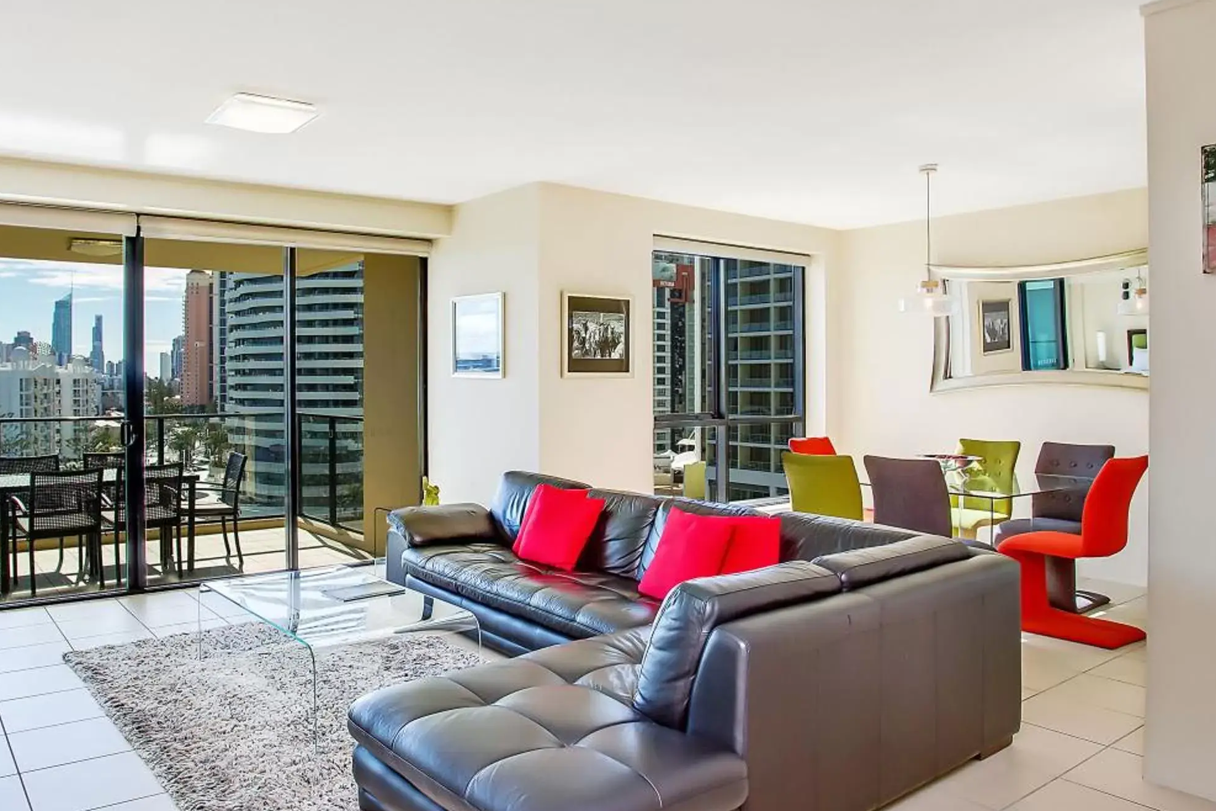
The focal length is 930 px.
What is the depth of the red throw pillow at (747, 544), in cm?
380.3
